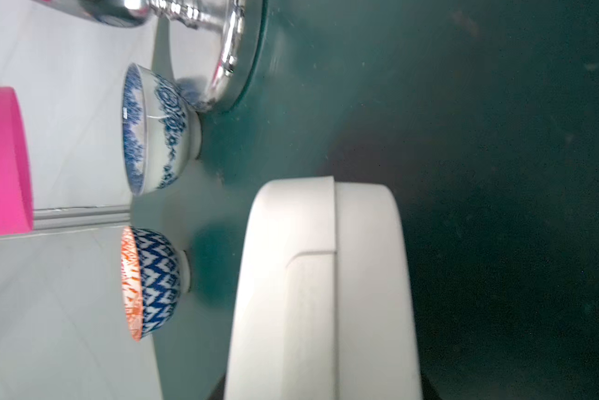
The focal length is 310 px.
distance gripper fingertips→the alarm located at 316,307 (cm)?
I'd put it at 4cm.

